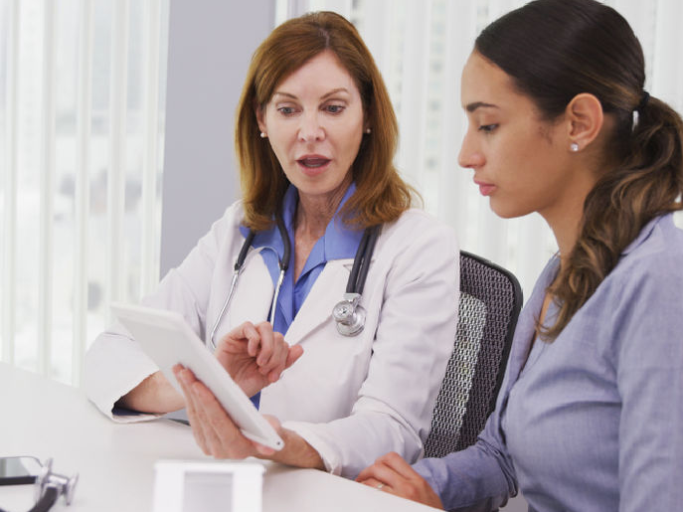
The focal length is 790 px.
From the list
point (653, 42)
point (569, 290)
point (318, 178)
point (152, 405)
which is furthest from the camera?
point (653, 42)

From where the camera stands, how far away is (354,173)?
1.68 meters

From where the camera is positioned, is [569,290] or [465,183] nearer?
[569,290]

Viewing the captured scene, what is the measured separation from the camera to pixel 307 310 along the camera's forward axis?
1.50 meters

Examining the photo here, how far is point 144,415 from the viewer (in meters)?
1.27

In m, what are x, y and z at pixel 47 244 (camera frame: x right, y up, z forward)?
(-1.06, 0.04, 2.86)

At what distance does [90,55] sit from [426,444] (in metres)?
2.01

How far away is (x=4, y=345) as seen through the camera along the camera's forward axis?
290cm

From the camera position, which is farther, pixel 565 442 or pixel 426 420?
pixel 426 420

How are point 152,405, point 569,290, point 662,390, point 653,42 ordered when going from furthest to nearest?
1. point 653,42
2. point 152,405
3. point 569,290
4. point 662,390

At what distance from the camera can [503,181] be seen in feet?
3.79

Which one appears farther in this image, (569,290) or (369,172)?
(369,172)

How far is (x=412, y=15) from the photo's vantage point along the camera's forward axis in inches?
109

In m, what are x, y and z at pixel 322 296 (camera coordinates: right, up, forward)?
(-0.04, -0.08, 1.50)

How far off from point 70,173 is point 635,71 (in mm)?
2246

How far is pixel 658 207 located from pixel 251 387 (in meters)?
0.67

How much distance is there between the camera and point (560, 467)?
3.37 feet

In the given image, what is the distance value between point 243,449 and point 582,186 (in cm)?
60

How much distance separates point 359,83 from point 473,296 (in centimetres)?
50

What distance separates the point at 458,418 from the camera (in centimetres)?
146

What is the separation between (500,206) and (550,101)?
18 centimetres

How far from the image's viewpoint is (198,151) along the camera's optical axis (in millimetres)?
2959

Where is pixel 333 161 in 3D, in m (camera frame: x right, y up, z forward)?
(-0.02, 0.19, 1.58)
